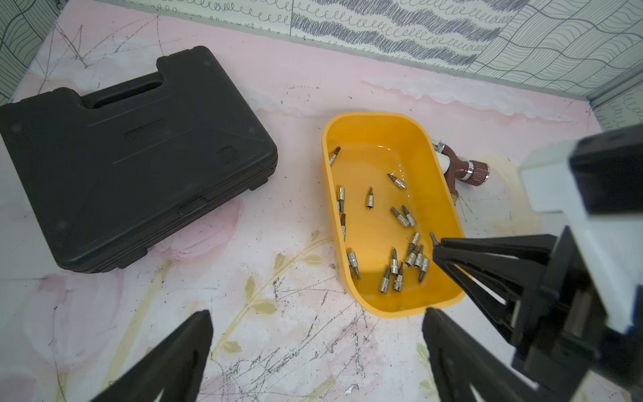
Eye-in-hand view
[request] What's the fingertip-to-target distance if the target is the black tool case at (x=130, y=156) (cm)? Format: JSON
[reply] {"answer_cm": 25.6}
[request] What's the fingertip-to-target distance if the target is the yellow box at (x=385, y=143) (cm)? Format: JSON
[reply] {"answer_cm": 32.6}
